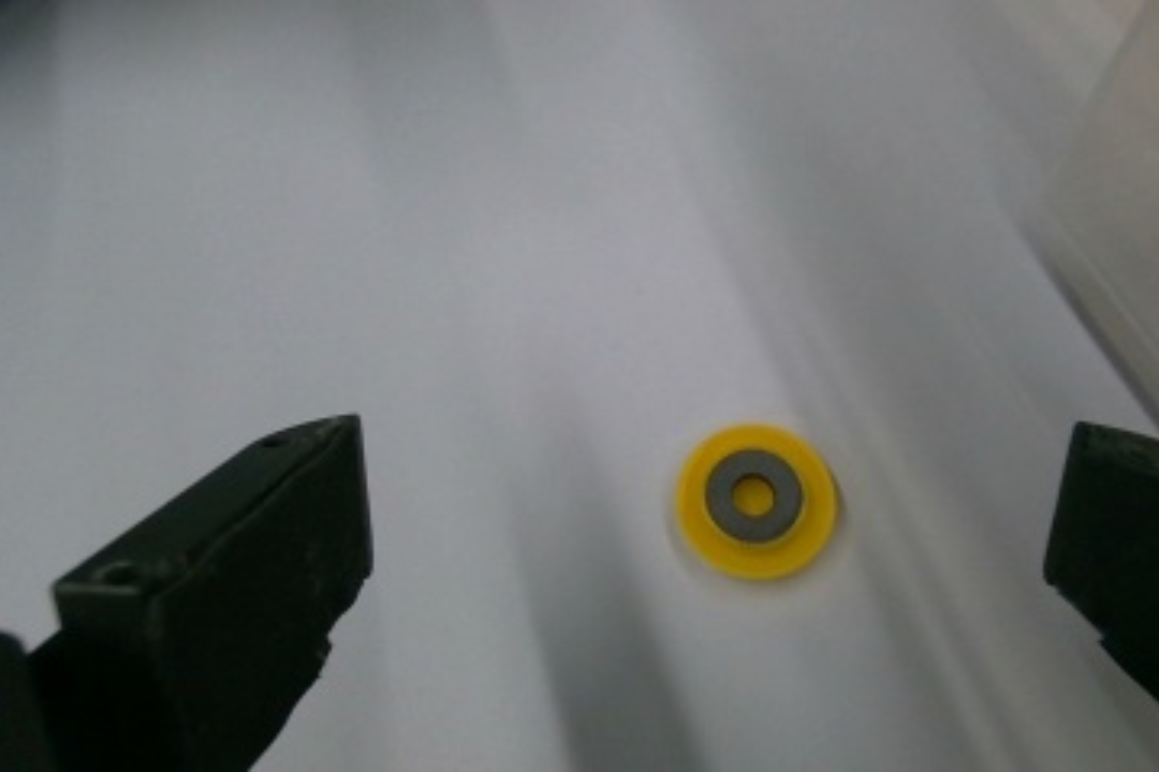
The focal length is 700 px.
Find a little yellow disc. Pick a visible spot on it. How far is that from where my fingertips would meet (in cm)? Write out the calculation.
Where the fingertips would meet: pixel (691, 439), depth ~ 11.2 cm
Little yellow disc: pixel (748, 551), depth ~ 12.8 cm
Ahead = object depth - fingertip depth = 12.8 - 11.2 = 1.6 cm
Right of the fingertips ~ 1.2 cm
Down from the fingertips ~ 2.2 cm
Total distance = sqrt(ahead**2 + right**2 + down**2) = sqrt(1.6**2 + 1.2**2 + 2.2**2) = 3.0 cm
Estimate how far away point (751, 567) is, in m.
0.13
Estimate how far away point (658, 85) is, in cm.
18.2
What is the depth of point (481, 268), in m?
0.17
